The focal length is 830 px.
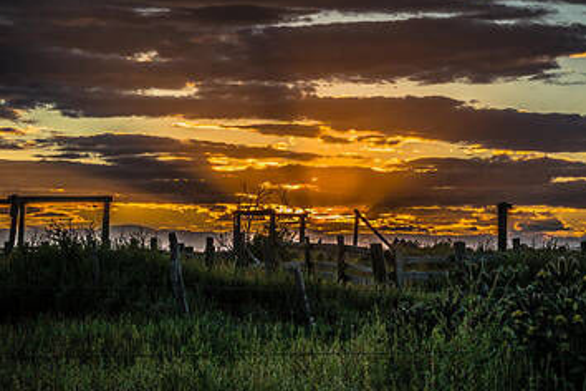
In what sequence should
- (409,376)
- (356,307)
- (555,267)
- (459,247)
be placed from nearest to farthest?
(409,376) < (555,267) < (356,307) < (459,247)

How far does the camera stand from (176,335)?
13878 millimetres

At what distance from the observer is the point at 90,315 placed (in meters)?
16.5

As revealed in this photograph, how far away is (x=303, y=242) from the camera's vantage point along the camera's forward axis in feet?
96.6

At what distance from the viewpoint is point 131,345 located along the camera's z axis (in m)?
13.1

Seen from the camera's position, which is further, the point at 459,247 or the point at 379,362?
the point at 459,247

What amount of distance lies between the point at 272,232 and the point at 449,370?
19.9m

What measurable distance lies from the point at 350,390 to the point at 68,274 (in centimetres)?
1397

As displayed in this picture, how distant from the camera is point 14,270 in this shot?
21059 millimetres

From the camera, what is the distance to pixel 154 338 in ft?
45.8

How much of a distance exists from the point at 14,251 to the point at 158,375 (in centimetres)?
1389

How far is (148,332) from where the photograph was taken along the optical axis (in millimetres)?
14099

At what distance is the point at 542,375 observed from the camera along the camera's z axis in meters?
9.06

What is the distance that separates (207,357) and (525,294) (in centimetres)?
414

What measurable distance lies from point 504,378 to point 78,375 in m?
4.73

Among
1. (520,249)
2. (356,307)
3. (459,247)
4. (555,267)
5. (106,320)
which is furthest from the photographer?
(520,249)

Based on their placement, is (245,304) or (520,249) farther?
(520,249)

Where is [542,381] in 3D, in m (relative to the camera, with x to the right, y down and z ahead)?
(2.74, 2.05, 9.10)

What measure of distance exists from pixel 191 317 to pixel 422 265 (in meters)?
13.2

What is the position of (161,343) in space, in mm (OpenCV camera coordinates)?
(-1944, 2195, 12574)

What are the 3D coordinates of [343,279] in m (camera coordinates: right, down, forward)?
(1.56, 2.57, 25.59)

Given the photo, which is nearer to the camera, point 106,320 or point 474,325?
point 474,325

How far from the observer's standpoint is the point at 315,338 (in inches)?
506
